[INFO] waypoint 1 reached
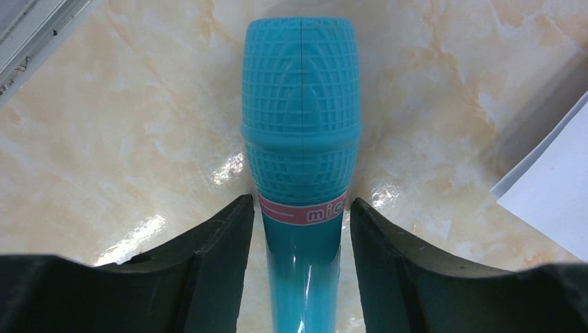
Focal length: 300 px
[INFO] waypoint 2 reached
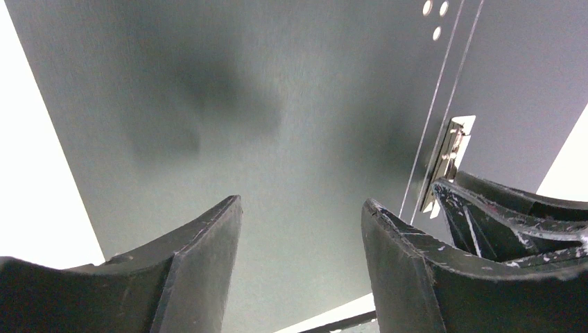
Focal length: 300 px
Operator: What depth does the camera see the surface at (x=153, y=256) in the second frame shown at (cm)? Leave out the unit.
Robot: 7.7
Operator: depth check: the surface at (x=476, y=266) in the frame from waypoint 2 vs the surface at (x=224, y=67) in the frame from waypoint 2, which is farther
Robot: surface at (x=224, y=67) in the frame from waypoint 2
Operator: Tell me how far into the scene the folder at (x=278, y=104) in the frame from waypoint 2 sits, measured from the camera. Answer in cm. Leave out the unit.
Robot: 17.7
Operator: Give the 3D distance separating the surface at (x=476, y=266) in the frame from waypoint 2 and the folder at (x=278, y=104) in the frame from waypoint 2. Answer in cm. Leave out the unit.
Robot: 13.5
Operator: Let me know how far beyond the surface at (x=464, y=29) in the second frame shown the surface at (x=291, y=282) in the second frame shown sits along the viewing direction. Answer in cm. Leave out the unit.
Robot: 5.8
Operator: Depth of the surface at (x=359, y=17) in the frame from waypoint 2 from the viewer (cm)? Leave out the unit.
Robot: 17.2
